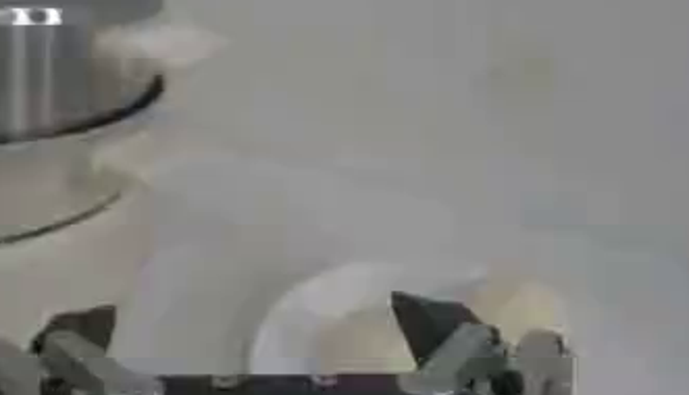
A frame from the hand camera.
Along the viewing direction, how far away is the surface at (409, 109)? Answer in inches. 28.8 in
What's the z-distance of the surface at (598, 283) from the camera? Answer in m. 0.614 m
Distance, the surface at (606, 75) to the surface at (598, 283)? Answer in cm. 20.9 cm
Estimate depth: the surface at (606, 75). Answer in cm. 69.5 cm
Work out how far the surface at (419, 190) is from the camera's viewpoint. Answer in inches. 28.4 in
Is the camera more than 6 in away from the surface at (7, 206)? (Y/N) Y
